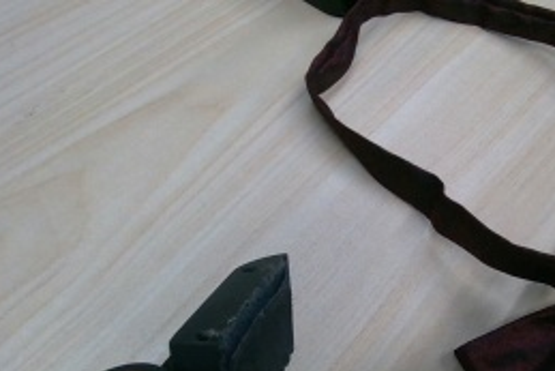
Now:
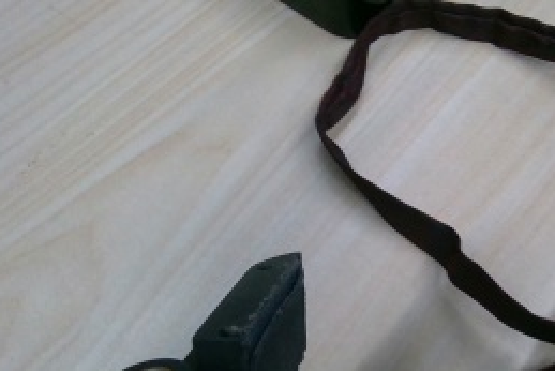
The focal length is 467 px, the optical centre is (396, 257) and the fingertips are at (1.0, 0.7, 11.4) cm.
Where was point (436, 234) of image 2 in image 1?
[421, 184]
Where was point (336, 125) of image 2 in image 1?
[327, 91]
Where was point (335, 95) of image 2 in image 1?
[326, 59]
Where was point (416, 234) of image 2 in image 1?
[402, 189]
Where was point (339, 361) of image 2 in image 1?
[321, 302]
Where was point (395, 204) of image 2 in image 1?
[383, 161]
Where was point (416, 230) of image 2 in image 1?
[402, 186]
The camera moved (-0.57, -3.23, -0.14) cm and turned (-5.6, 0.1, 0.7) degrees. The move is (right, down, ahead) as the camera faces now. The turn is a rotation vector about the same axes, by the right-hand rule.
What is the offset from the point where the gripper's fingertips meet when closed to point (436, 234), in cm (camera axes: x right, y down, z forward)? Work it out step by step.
Same point in image 1: (421, 184)
Lens distortion: small
Corrected for the turn = (421, 184) rotated by (5.6, -0.1, -0.7) degrees = (419, 136)
Parallax in y = 136 - 234 = -98 px
Pixels from centre = 136 - 257 = -121 px
Depth = (focal length · move down - pixels from centre · move ahead) / parallax = (467 · (-3.23) - (-121) · (-0.14)) / (-98) = (-1508.41 - 16.94) / (-98) = -1525.35 / (-98) = 15.6 cm
Right of the camera = (x - centre x) · depth / focal length = (436 - 396) · 15.6 / 467 = 1.3 cm
Down from the camera = (y - centre y) · depth / focal length = (234 - 257) · 15.6 / 467 = -0.8 cm
From the fingertips = (right, down, depth) - fingertips = (1.3, -0.8, 15.6) - (1.0, 0.7, 11.4) = (0.3, -1.5, 4.2) cm
Between the fingers? no
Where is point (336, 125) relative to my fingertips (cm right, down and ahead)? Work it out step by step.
Same point in image 1: (327, 91)
Lens distortion: small
Corrected for the turn = (327, 91) rotated by (5.6, -0.1, -0.7) degrees = (321, 38)
Parallax in y = 38 - 125 = -87 px
Pixels from centre = 38 - 257 = -219 px
Depth = (focal length · move down - pixels from centre · move ahead) / parallax = (467 · (-3.23) - (-219) · (-0.14)) / (-87) = (-1508.41 - 30.66) / (-87) = -1539.07 / (-87) = 17.7 cm
Right of the camera = (x - centre x) · depth / focal length = (336 - 396) · 17.7 / 467 = -2.3 cm
Down from the camera = (y - centre y) · depth / focal length = (125 - 257) · 17.7 / 467 = -5.0 cm
From the fingertips = (right, down, depth) - fingertips = (-2.3, -5.0, 17.7) - (1.0, 0.7, 11.4) = (-3.3, -5.7, 6.3) cm
Between the fingers? no
